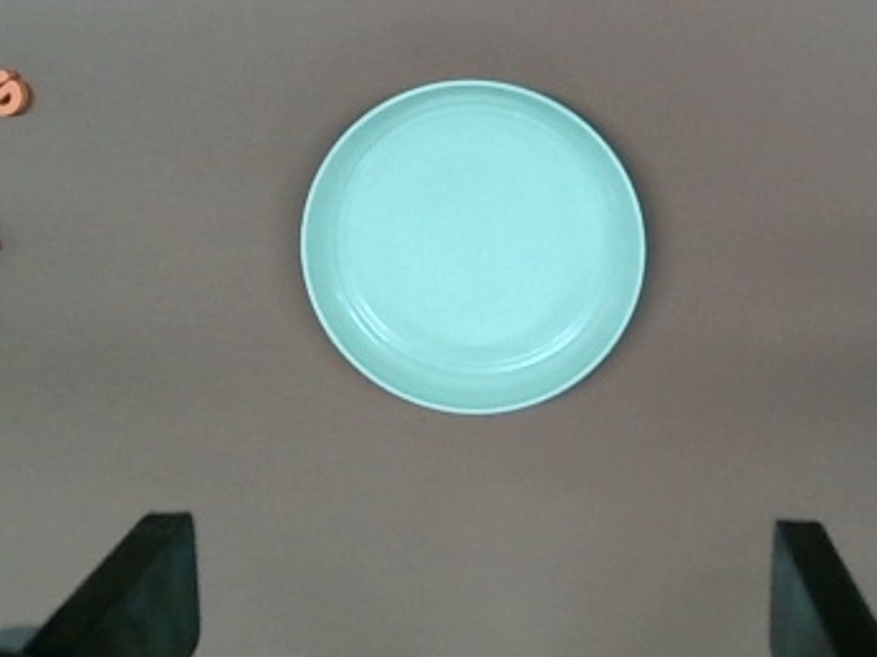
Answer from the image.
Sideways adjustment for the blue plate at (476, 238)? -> Best guess: 3.3 centimeters left.
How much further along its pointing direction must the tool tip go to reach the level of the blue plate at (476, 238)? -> The blue plate at (476, 238) is 41.9 centimeters ahead.
